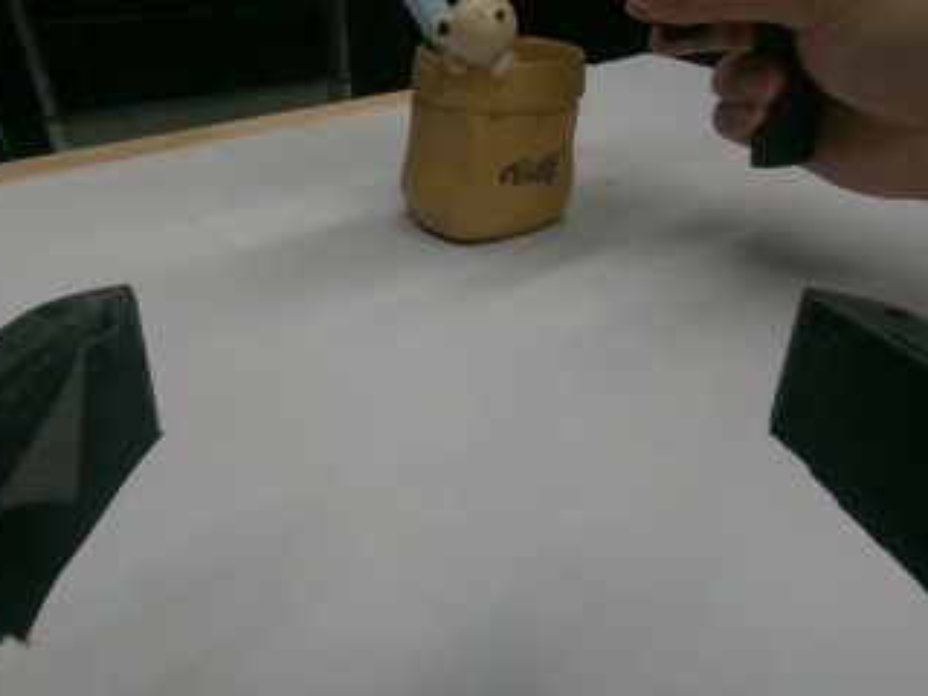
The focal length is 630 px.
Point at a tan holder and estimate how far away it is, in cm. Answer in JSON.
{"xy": [491, 137], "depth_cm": 26.6}
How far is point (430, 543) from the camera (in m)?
0.160
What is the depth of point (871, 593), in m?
0.151
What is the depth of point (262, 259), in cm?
28.2
